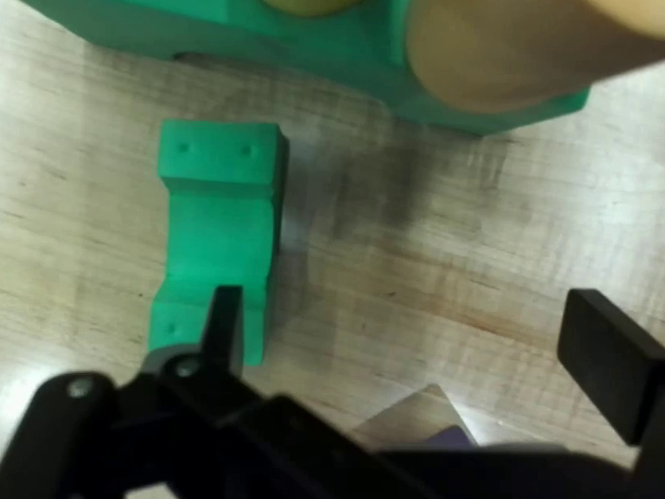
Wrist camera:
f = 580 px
> What depth would a depth sensor at the camera report for the notched green block at x=220, y=230?
Close to 19.7 cm.
> Which is closer: the surface at x=571, y=435, the surface at x=203, y=33?
The nearer one is the surface at x=203, y=33.
> For my depth test, please say which of the surface at x=334, y=436 and the surface at x=475, y=392 is the farther object.
The surface at x=475, y=392.
> the surface at x=226, y=177 or the surface at x=605, y=275 nearer to camera
It looks like the surface at x=226, y=177 is nearer.
> Distance of the surface at x=525, y=482 from camera < 16 cm? Return a boolean.
true
